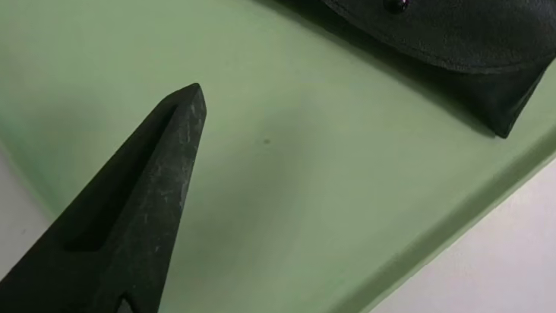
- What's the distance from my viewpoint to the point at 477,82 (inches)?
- 8.2 inches
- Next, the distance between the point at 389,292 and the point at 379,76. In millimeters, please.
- 101 millimeters
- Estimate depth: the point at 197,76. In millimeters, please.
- 228 millimeters
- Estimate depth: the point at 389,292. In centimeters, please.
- 22.8 centimeters
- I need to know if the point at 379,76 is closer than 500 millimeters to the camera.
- yep
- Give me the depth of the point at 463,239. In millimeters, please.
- 234 millimeters
